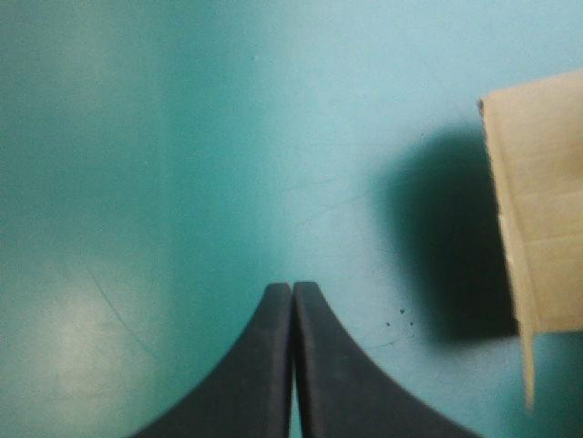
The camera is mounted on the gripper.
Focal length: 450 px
Q1. Which is at less depth: point (456, 48) or point (190, 388)?
(A) point (190, 388)
(B) point (456, 48)
A1. A

Q2. what is distance of point (45, 128) to the camera
(A) 32.8 centimetres
(B) 52.4 centimetres
(C) 20.5 centimetres
A2. A

Q3. Range to point (256, 200)?
(A) 32.6 centimetres
(B) 50.2 centimetres
A3. A

Q4. Measure how far point (272, 128) and point (256, 200) are from each other.
(A) 3.1 centimetres
(B) 10.0 centimetres
(C) 5.6 centimetres
A4. C

